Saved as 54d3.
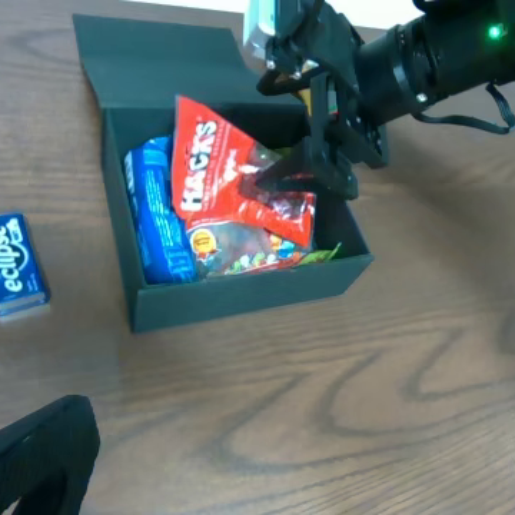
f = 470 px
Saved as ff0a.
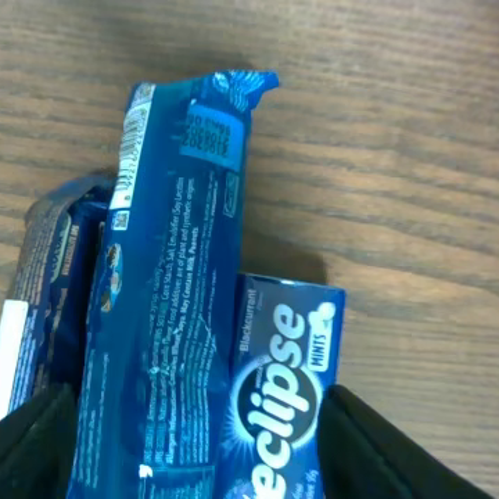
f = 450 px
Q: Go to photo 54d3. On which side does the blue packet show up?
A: left
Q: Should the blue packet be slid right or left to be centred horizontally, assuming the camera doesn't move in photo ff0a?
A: right
